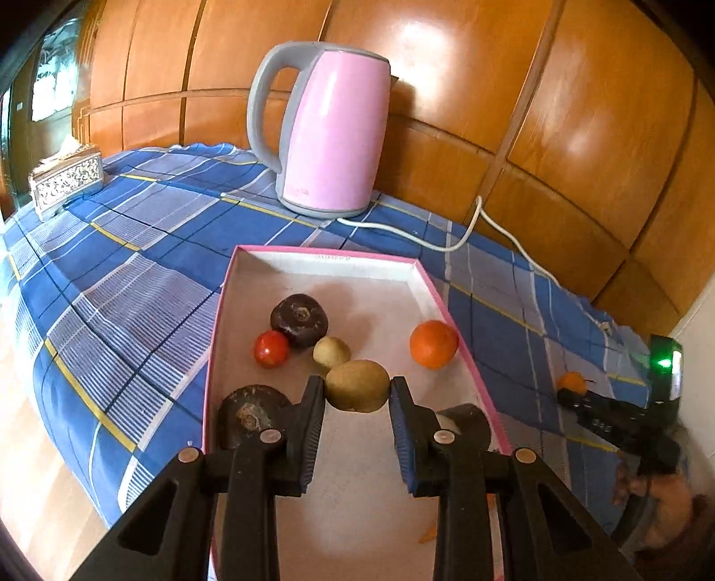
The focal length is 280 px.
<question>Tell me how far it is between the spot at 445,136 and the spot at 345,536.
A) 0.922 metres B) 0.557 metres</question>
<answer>B</answer>
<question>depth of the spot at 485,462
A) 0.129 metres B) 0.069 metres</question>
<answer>B</answer>
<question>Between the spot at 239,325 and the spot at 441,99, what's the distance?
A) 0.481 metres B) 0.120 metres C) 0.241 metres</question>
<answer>A</answer>
